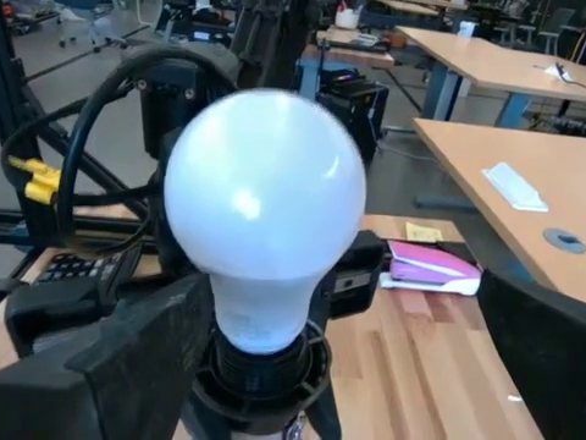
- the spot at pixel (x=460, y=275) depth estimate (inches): 24
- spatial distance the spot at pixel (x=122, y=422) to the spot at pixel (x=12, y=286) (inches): 24
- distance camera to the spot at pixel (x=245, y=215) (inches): 4
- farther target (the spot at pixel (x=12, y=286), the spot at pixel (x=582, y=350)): spot at pixel (x=12, y=286)
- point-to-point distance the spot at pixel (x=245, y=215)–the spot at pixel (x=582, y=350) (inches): 3
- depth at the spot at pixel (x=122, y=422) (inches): 3
